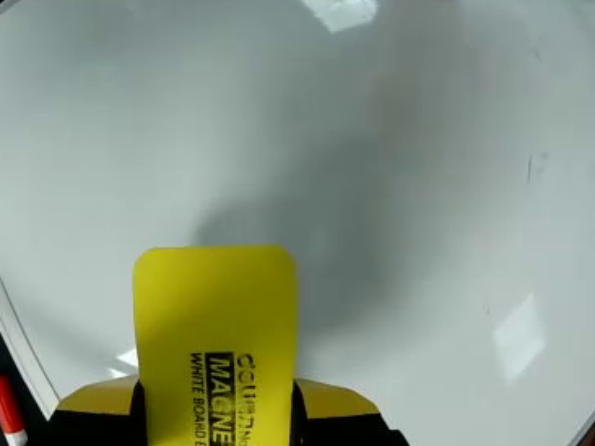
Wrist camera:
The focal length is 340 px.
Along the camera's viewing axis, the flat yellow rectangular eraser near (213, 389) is 3.4 in out.
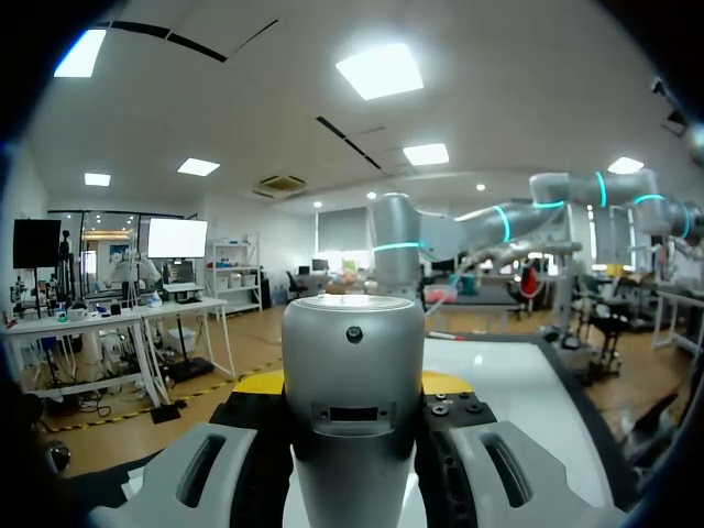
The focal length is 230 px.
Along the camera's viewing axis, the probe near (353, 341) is 2.7 in out.
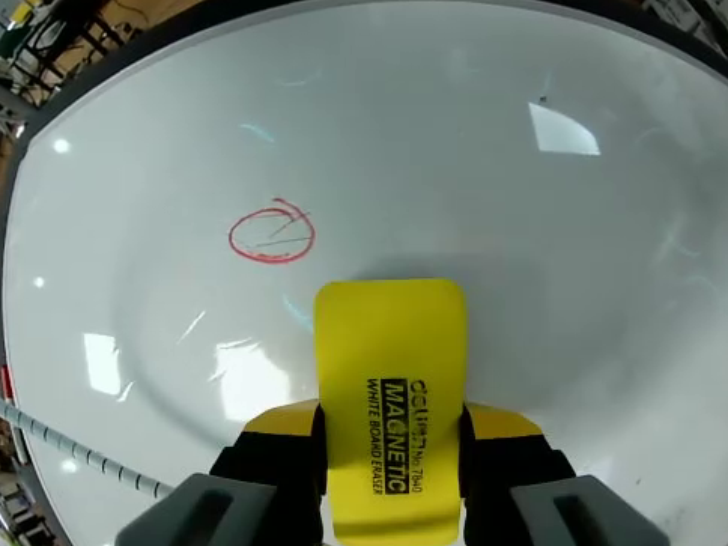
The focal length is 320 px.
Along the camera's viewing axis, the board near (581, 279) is 4.6 in out.
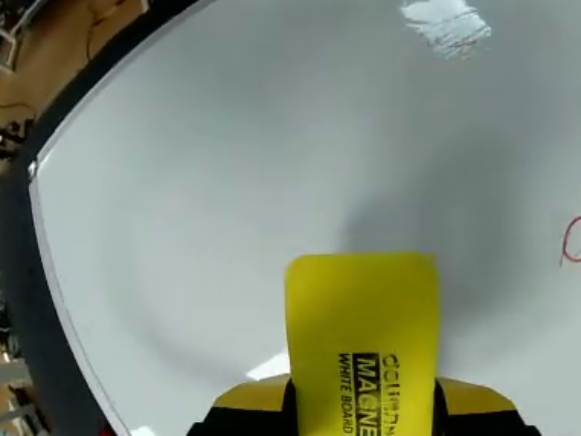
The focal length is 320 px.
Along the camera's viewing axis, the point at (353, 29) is 7.4 in out.
